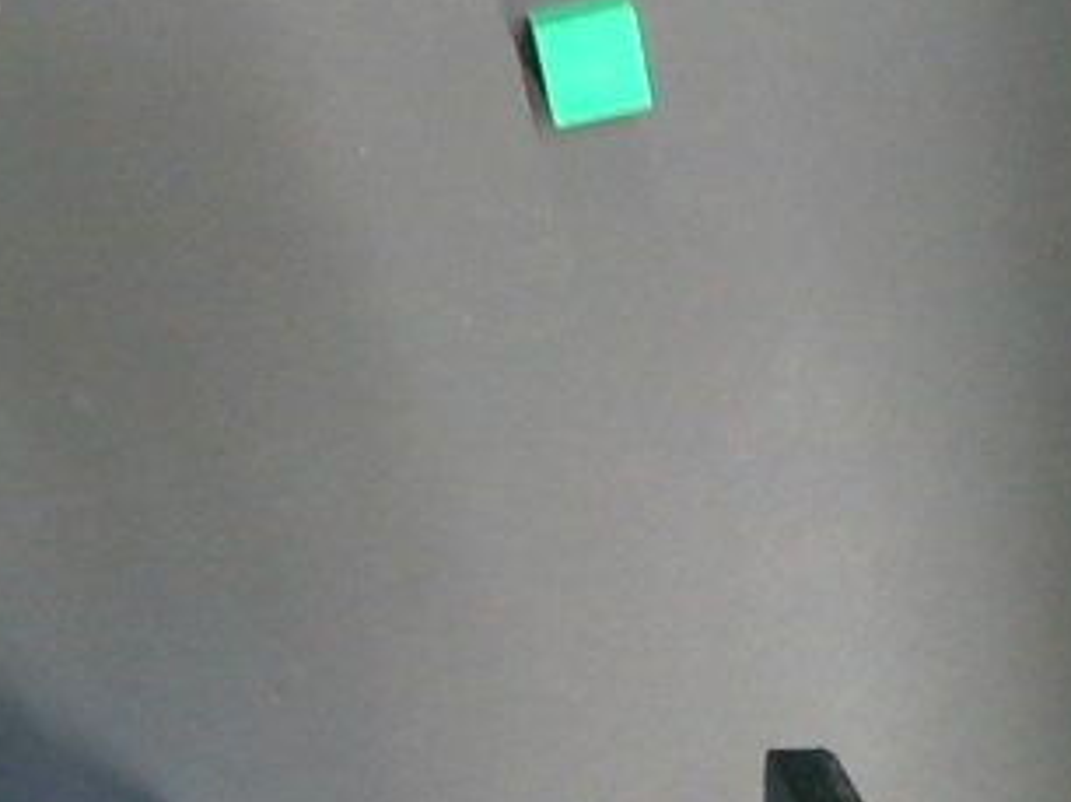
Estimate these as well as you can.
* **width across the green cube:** 35mm
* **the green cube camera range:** 468mm
